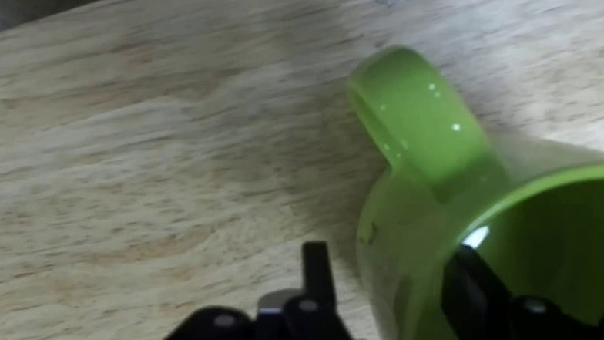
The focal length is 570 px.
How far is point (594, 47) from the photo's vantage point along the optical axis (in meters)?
0.205

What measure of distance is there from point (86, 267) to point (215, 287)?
0.051 m

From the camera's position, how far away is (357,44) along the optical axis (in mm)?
204

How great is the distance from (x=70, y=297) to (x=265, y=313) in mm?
122

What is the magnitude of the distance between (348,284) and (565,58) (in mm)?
113

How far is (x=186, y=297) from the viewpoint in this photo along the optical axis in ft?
0.715

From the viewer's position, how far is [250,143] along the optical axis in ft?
0.685

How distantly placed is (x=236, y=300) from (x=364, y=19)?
0.377ft

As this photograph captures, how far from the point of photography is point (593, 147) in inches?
8.28

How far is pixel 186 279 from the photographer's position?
0.711 feet

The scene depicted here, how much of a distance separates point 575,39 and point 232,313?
15.9 centimetres

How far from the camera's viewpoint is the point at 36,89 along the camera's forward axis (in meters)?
0.205

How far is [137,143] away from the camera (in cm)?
20.8

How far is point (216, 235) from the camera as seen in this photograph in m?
0.214

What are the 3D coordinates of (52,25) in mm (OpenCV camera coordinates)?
(-88, -51, 201)

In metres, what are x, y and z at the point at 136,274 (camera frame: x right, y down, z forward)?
(-0.065, 0.041, 0.216)

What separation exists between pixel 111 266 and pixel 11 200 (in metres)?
0.044

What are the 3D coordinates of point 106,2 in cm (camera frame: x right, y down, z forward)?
(-6.8, -5.8, 20.1)
